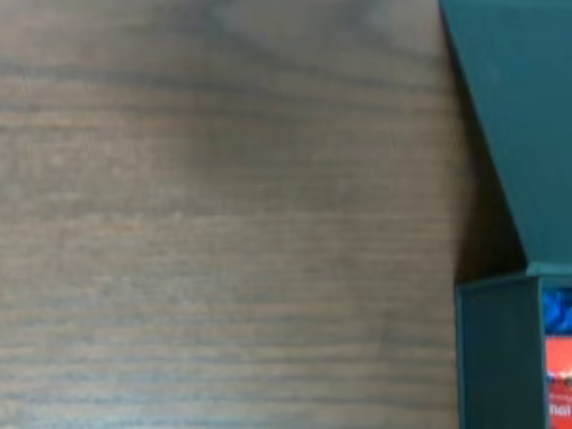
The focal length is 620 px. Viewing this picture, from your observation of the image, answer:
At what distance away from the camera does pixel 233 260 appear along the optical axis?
0.328 metres

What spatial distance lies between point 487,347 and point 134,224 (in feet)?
0.625

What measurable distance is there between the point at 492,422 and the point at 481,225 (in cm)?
10.9

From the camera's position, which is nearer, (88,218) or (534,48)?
(88,218)

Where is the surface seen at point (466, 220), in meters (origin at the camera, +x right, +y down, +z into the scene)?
(0.101, 0.004, 0.350)

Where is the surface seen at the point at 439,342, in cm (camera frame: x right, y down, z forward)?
(8.3, 7.0, 33.5)

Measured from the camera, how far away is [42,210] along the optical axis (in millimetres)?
320

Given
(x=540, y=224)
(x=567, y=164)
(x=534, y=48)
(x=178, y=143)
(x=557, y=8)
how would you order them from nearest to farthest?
(x=540, y=224) < (x=567, y=164) < (x=178, y=143) < (x=534, y=48) < (x=557, y=8)

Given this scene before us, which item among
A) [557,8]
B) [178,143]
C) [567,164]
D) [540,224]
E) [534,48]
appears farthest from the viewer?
[557,8]

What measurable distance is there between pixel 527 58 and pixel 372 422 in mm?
218

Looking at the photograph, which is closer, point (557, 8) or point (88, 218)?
point (88, 218)

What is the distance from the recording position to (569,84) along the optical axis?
1.128ft

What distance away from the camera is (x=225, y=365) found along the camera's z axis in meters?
0.317

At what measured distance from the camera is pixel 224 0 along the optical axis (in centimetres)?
35.5

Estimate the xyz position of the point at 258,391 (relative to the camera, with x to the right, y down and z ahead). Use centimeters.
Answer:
(-1.4, 9.2, 31.7)

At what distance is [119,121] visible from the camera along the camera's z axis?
334 mm

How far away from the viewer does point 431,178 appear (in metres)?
0.352

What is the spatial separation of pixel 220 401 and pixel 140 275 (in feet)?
0.254

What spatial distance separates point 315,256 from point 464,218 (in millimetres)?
88

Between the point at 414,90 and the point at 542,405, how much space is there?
0.611 feet

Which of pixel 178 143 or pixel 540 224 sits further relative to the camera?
pixel 178 143

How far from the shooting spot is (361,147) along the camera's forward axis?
13.77 inches

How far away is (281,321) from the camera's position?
32.5cm
